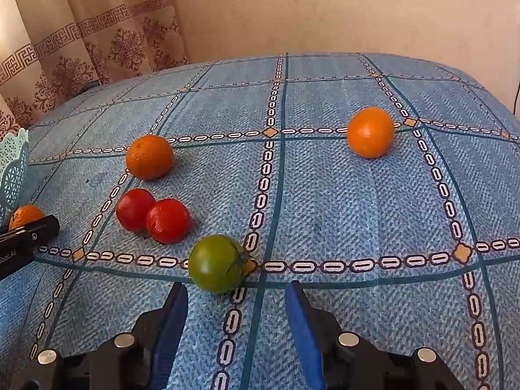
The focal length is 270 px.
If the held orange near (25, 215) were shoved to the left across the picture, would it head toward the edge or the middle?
The edge

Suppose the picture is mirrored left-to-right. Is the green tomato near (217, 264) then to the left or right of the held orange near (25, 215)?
Left

